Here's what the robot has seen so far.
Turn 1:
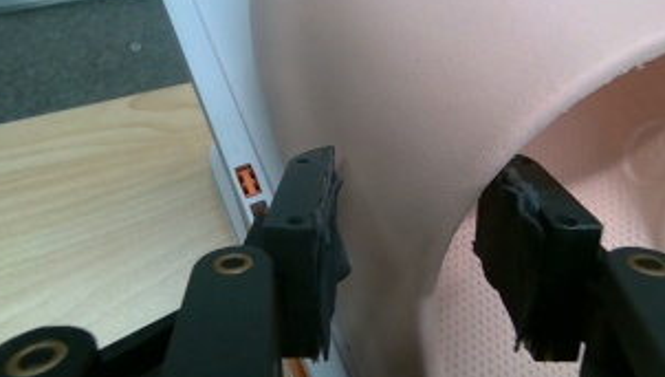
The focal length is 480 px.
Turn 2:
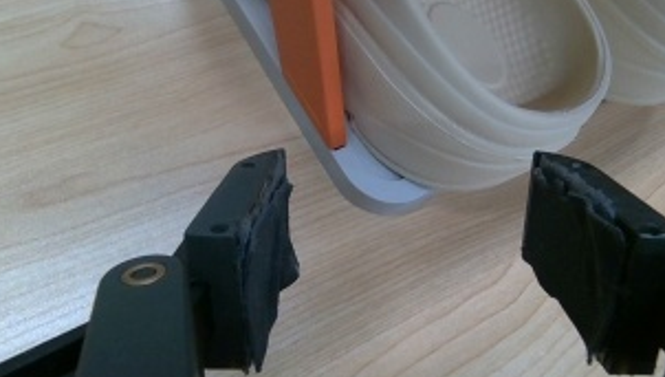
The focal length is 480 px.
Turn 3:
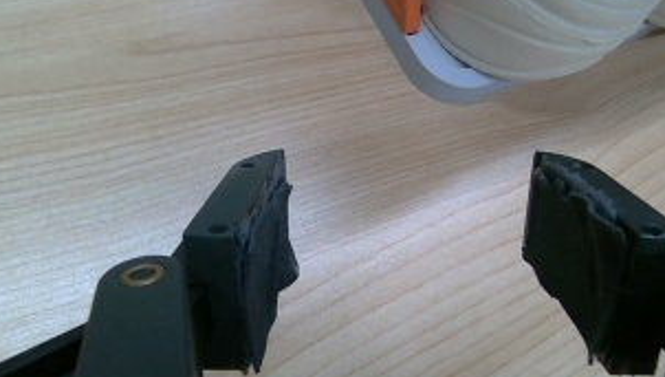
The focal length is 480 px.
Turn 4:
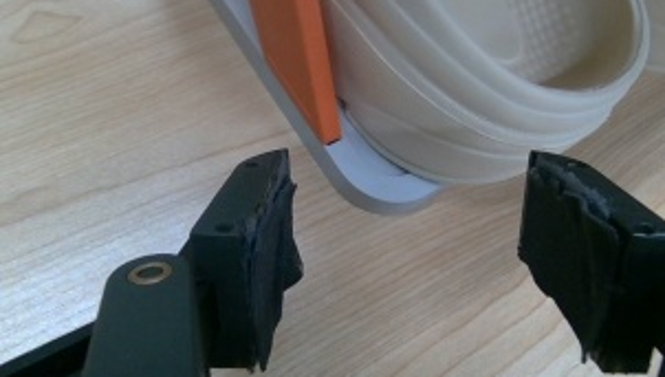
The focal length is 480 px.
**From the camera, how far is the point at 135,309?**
64 mm

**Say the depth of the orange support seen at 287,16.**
132 mm

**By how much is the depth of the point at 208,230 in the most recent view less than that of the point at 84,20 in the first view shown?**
981 mm

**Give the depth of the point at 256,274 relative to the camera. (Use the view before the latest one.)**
82 mm

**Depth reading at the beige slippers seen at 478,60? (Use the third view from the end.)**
173 mm

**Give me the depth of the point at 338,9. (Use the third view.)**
201 mm

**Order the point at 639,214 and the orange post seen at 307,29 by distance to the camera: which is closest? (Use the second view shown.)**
the point at 639,214

